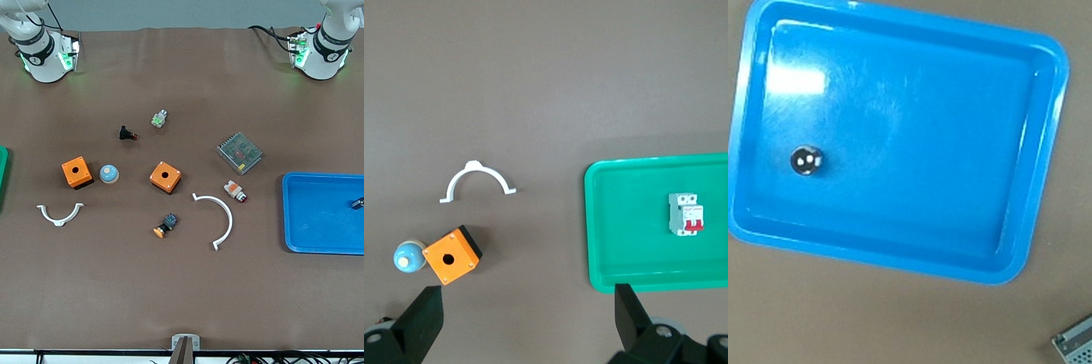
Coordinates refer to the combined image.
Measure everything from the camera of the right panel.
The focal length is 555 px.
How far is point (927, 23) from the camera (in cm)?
55.4
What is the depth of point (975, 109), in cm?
59.5
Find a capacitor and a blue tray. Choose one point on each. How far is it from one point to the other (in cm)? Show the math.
Capacitor: pixel (807, 162), depth ≈ 56.0 cm
Blue tray: pixel (961, 260), depth ≈ 61.0 cm
Difference in the image plane ≈ 19.5 cm
Depth difference = 61.0 - 56.0 = 5.0 cm
Distance = √(difference in the image plane² + depth difference²) = √(19.5² + 5.0²) = 20.1 cm
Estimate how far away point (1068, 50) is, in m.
0.586
